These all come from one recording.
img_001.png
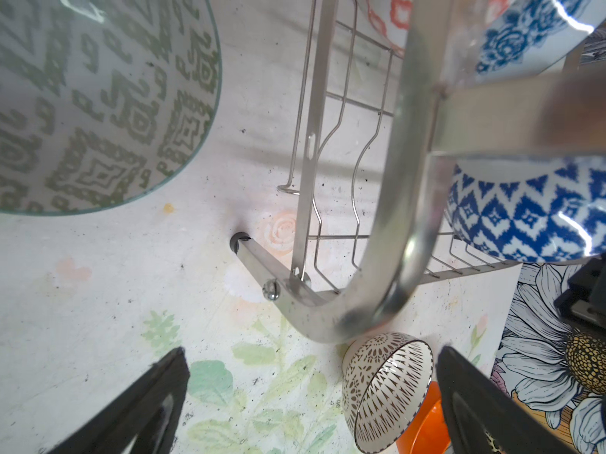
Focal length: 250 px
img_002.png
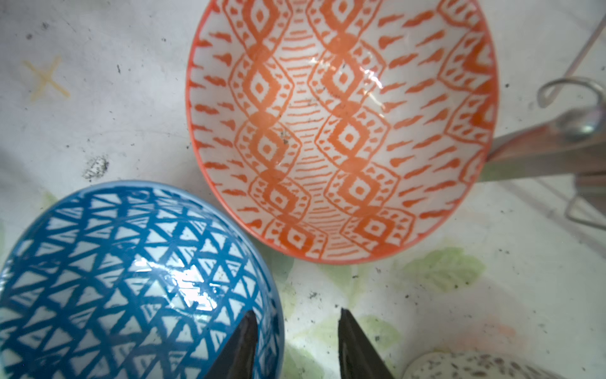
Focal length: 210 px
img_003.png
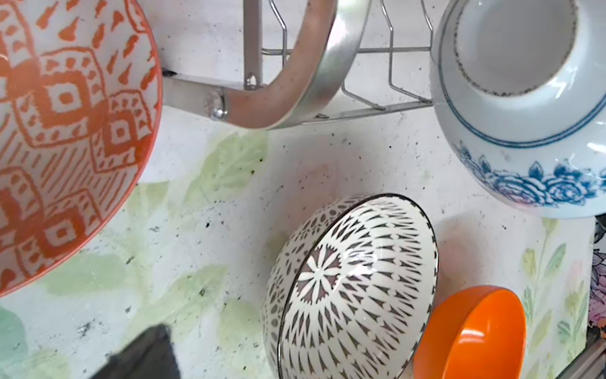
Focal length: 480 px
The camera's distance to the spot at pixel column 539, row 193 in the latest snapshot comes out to 17.7 centimeters.
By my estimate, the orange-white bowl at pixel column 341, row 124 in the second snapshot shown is 12.4 centimeters from the camera.
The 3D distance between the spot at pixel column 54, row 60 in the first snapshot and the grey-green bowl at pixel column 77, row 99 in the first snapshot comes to 1.6 centimeters.
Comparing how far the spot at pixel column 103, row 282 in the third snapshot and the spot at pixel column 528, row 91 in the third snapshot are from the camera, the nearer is the spot at pixel column 528, row 91 in the third snapshot.
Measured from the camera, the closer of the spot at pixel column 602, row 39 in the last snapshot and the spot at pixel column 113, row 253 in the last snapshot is the spot at pixel column 602, row 39 in the last snapshot.
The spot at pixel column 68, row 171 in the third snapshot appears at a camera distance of 20.9 centimeters.
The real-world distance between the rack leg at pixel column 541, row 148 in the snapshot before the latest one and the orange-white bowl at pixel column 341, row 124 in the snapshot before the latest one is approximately 8.1 centimeters.
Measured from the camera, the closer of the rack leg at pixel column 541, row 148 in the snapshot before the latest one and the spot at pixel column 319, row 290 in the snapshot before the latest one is the rack leg at pixel column 541, row 148 in the snapshot before the latest one.
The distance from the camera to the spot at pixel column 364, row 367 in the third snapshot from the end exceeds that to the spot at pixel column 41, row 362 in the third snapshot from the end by 8.0 centimeters.
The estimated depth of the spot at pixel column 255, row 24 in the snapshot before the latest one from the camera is 9.4 centimeters.
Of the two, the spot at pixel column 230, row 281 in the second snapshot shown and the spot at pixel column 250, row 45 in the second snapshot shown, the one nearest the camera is the spot at pixel column 250, row 45 in the second snapshot shown.
